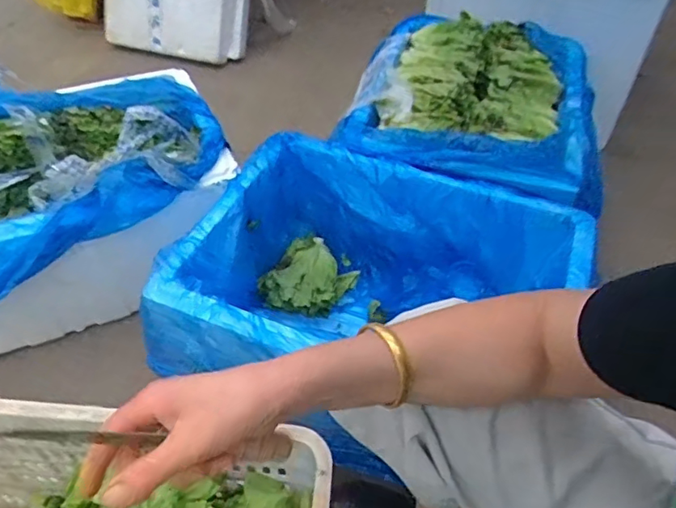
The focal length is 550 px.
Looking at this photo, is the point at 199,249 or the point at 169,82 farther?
the point at 169,82

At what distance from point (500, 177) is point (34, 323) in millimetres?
917

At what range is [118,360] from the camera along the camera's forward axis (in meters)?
1.15

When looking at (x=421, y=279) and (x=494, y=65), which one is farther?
(x=494, y=65)

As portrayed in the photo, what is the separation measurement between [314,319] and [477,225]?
362 millimetres

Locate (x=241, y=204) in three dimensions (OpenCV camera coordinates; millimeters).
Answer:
(-168, -87, 951)

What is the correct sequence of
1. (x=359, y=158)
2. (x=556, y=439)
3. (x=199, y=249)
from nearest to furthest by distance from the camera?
(x=556, y=439) < (x=199, y=249) < (x=359, y=158)

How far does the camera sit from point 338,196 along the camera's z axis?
107.6 cm

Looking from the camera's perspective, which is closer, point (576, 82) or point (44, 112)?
point (44, 112)

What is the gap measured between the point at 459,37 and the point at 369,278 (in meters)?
0.62

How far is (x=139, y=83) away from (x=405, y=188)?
0.63 metres

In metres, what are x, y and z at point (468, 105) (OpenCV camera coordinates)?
(0.269, -0.306, 1.125)

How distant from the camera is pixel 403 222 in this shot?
3.442 feet

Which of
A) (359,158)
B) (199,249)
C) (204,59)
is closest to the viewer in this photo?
(199,249)

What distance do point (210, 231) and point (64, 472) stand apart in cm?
40.0

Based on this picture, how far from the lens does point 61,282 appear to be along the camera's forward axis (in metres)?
1.00

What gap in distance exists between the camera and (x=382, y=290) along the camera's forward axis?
1.12 meters

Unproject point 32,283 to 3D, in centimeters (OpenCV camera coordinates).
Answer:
(-55.3, 5.3, 98.8)

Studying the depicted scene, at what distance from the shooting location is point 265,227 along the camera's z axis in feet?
3.70

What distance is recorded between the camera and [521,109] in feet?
3.64

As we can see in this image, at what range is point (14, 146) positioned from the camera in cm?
104.3

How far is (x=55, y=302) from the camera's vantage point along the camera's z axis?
1.03 metres

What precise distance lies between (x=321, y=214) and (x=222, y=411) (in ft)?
2.57
